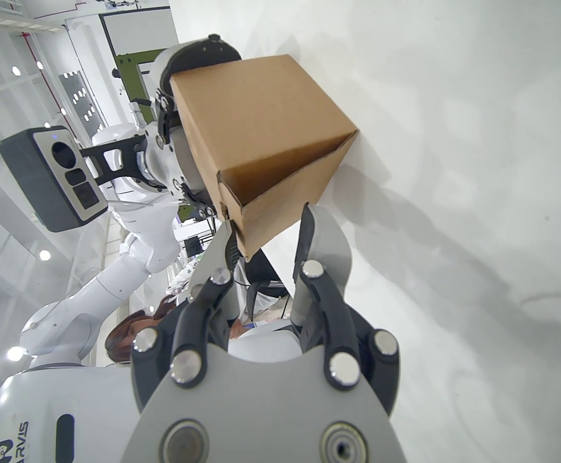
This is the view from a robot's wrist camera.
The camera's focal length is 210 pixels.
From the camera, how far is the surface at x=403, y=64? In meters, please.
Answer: Around 0.075m.
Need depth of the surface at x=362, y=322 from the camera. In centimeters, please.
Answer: Estimated at 7.4cm.
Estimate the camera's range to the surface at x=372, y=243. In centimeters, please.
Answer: 13.1cm or so.
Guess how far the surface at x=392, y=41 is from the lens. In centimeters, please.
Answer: It's 7.5cm away.
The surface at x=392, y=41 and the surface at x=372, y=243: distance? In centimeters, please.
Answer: It's about 10.2cm.
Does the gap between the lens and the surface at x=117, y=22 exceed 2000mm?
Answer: Nope
